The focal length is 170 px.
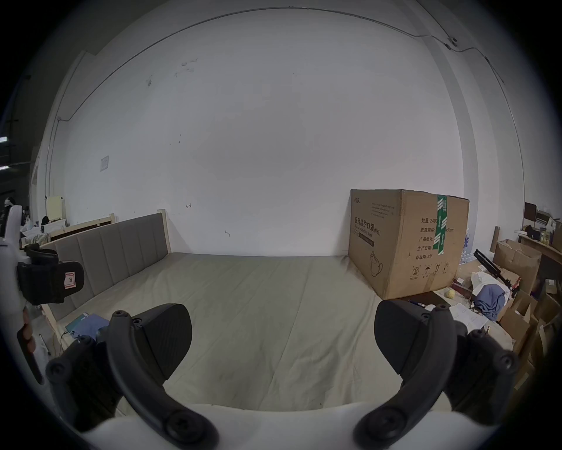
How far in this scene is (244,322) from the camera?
0.54m

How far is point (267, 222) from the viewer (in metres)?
1.20

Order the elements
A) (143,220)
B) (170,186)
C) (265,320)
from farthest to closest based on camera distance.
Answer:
(170,186) → (143,220) → (265,320)

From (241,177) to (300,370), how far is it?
114.9 cm

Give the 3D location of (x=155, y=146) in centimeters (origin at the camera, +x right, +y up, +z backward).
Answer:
(-113.3, 70.7, -111.6)

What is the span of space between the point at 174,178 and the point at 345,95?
1.53 meters

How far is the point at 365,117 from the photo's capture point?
1.00 m

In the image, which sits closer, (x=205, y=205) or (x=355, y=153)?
(x=355, y=153)

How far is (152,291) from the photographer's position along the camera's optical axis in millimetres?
655

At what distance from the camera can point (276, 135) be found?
1.08 meters

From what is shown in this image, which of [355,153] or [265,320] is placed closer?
[265,320]

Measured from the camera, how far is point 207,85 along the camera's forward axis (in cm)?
100.3

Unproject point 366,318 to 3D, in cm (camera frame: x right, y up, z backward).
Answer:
(32.7, -35.9, -52.1)

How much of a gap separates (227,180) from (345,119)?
3.266ft

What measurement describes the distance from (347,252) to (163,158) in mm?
1724

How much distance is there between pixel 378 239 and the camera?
0.74m

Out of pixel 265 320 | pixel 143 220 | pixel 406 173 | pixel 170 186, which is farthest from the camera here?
pixel 170 186

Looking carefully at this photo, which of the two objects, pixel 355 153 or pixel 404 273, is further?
pixel 355 153

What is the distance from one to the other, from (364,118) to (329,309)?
1301 millimetres

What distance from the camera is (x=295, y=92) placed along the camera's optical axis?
1.00m

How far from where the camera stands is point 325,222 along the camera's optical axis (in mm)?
1182

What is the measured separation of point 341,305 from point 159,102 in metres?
2.12

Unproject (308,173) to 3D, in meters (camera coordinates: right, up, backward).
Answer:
(0.198, 0.361, -1.123)
